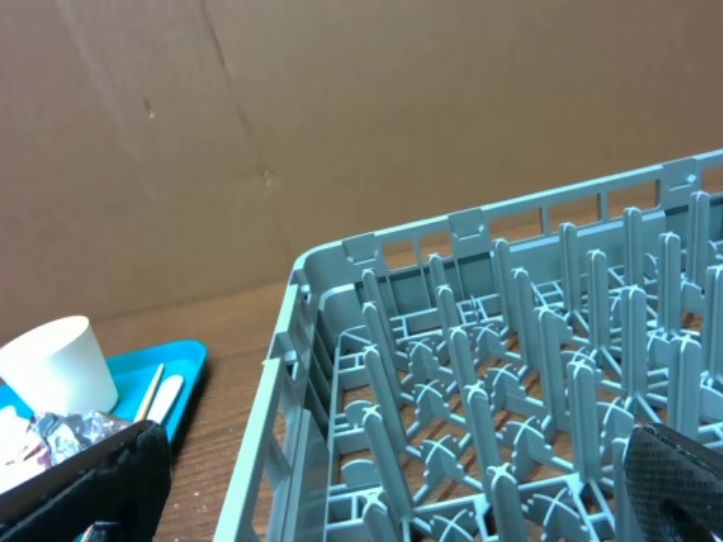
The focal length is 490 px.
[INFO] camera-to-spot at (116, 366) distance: 52 centimetres
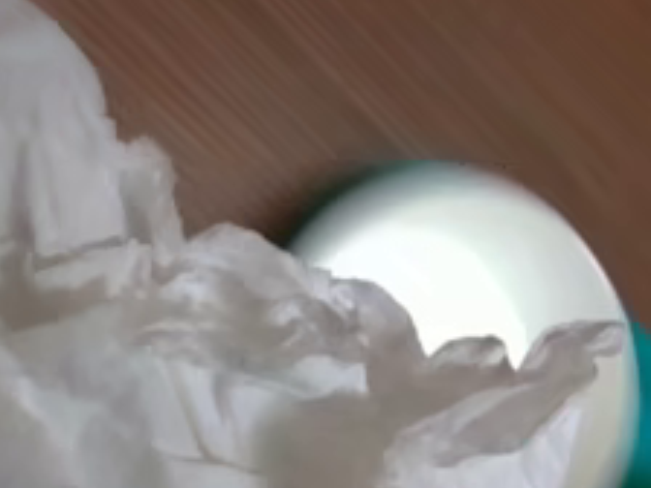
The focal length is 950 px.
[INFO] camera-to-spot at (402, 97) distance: 33 centimetres
